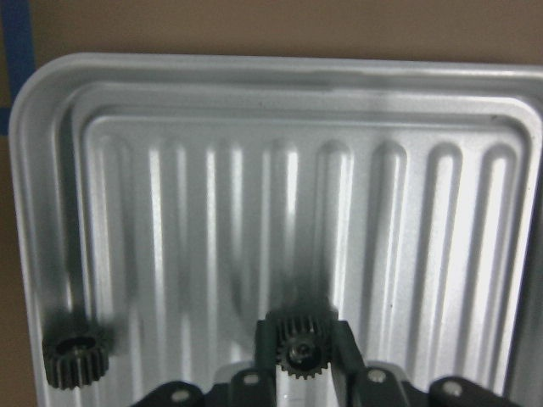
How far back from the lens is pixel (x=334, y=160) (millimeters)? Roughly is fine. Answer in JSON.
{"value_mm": 144}

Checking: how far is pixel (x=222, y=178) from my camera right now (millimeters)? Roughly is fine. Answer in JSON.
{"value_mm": 145}

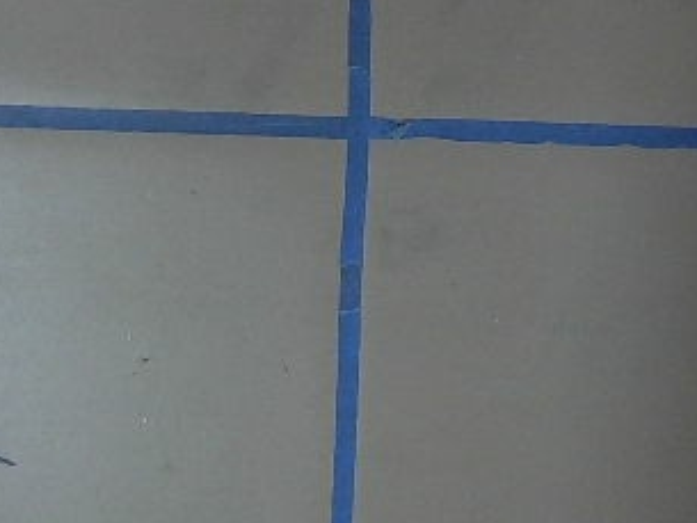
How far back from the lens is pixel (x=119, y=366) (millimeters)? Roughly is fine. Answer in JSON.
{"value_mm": 492}

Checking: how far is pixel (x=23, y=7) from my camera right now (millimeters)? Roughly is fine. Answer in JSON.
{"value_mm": 462}

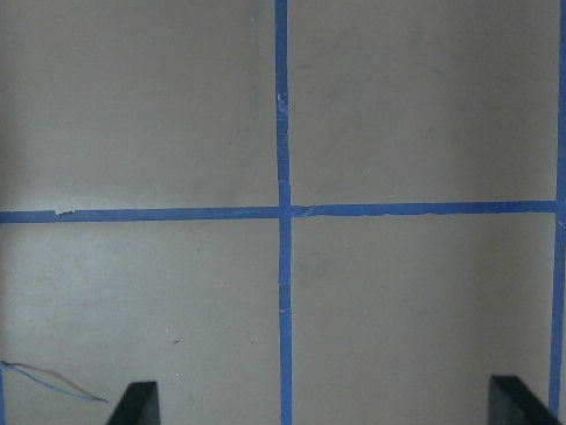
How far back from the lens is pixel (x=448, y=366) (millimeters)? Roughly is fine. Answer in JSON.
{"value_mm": 481}

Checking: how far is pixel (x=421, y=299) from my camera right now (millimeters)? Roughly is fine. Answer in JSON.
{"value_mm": 473}

